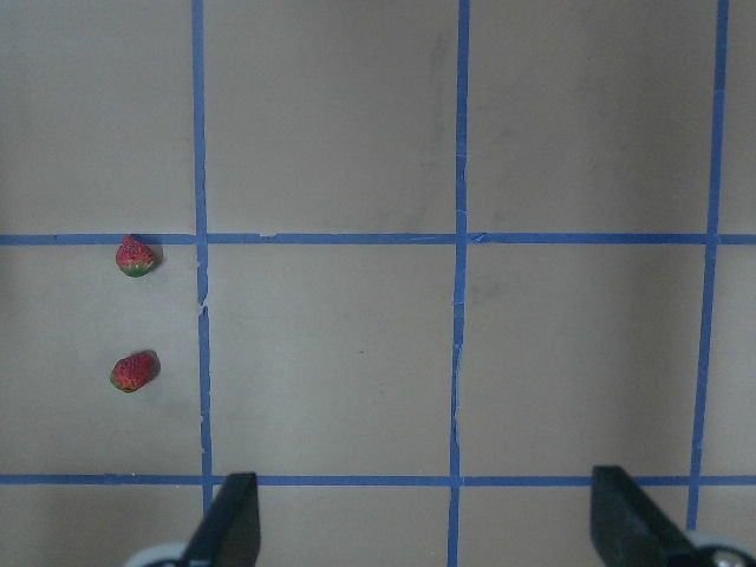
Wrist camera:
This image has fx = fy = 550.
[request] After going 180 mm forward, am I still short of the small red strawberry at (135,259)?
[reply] yes
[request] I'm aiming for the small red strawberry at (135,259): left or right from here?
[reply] left
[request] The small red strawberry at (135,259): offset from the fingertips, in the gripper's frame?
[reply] left 236 mm, up 46 mm and forward 339 mm
